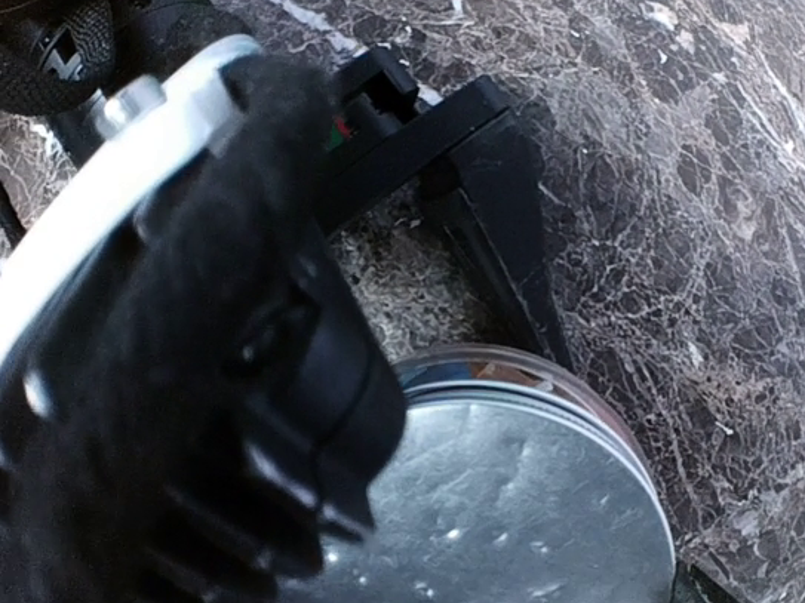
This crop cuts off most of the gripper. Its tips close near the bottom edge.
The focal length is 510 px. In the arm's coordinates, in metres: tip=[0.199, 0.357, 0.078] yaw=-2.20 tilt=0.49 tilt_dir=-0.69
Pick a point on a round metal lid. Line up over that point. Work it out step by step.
Round metal lid: pixel (515, 569)
Spot straight below the gripper: (462, 598)
Error right in the picture ≈ 0.010 m
Error up in the picture ≈ 0.010 m
Picture right, in the arm's axes = (cos(yaw), sin(yaw)) = (cos(-2.20), sin(-2.20)) = (-0.589, -0.808)
Picture up, in the arm's axes = (-sin(yaw), cos(yaw)) = (0.808, -0.589)
Move = error right × picture right + error up × picture up = 0.010 × (-0.589, -0.808) + 0.010 × (0.808, -0.589) = (0.002, -0.014) m
Goal = tip + move = (0.199, 0.357) + (0.002, -0.014) = (0.201, 0.343) m
Distance to move = √(0.002² + (-0.014)²) = 0.014 m
Lined up before the move (within 0.02 m)? 0.014 < 0.02, so yes
